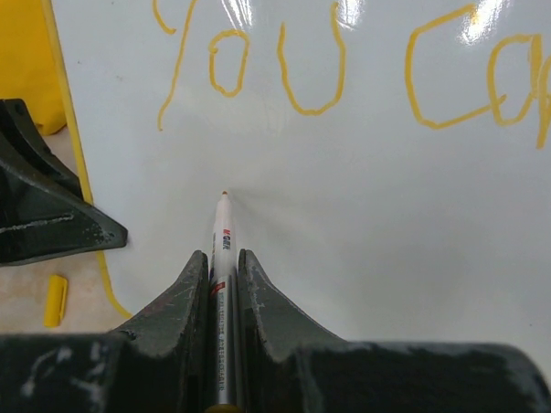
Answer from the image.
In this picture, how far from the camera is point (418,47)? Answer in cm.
about 16.0 cm
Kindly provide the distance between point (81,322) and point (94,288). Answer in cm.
about 2.9 cm
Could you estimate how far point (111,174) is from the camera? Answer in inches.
about 8.9 in
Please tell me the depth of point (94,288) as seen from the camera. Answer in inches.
about 12.4 in
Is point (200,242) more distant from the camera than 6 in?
yes
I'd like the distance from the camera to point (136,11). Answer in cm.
about 17.9 cm
